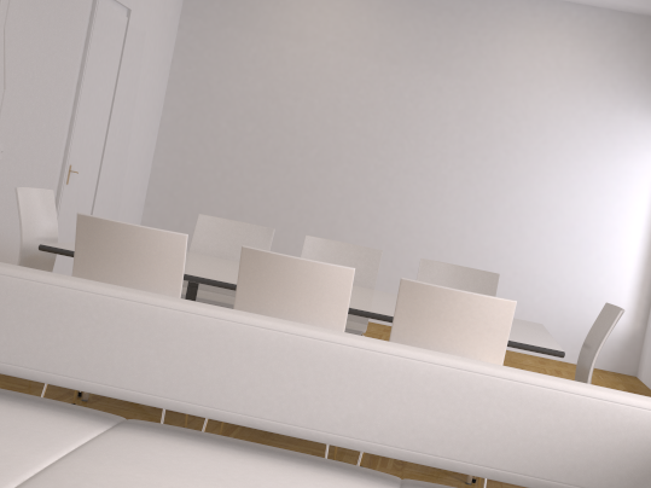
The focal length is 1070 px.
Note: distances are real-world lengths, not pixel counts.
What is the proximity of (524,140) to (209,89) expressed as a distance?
3221 mm

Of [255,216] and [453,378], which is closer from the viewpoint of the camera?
[453,378]

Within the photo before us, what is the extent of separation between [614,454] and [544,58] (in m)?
8.39

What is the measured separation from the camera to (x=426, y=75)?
10640mm

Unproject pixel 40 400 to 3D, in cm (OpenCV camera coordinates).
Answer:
(-75, 41, 286)

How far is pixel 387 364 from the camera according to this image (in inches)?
105

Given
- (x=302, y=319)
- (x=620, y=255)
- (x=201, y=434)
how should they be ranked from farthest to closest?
1. (x=620, y=255)
2. (x=302, y=319)
3. (x=201, y=434)

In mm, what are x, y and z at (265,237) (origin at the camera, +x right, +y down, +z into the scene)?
(-360, -40, 6420)

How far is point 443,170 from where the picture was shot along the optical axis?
1064 cm

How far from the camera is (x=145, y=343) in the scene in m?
2.72

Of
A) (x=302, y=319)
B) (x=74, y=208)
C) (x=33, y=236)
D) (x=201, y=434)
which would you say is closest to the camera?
(x=201, y=434)

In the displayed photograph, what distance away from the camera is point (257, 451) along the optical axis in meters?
2.75

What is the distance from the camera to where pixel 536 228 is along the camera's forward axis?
1055cm

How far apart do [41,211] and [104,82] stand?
12.1 feet

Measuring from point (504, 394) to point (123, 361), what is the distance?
0.95 m

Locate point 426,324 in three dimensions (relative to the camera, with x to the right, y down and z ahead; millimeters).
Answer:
(411, 324, 4320)

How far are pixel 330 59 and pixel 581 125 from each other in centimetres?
259

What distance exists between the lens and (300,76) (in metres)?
10.8

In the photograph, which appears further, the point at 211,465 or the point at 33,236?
the point at 33,236

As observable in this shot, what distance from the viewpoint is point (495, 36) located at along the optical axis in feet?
34.6

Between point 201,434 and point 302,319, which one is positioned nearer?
point 201,434

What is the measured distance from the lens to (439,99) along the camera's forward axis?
10.6 meters

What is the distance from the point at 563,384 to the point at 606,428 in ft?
0.48
